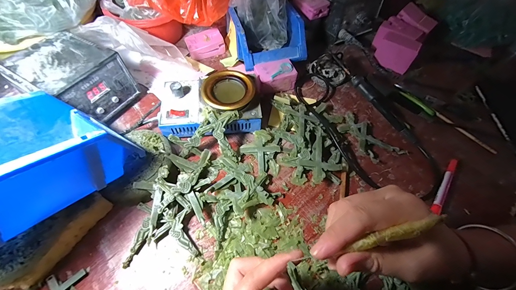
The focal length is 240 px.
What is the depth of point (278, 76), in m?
0.407
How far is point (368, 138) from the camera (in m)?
0.367
